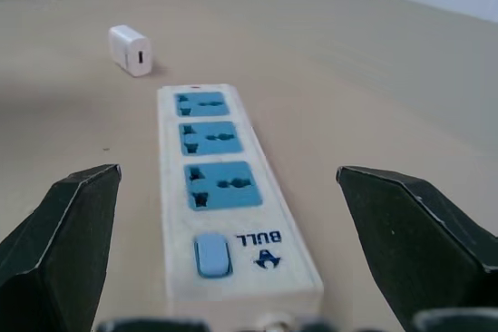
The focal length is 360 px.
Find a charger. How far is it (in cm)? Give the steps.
Position in the image: (130, 50)
Endpoints: (126, 25), (136, 76)
Size in the image = √((136 − 126)² + (76 − 25)²) = 52 px
True size ≈ 5.3 cm
Depth = focal length × true size / size in the image = 360 × 5.3 / 52 = 36.7 cm
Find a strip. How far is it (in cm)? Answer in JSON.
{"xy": [221, 186], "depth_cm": 17.9}
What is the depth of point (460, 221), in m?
0.065
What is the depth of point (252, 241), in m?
0.145
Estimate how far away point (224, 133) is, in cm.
21.6
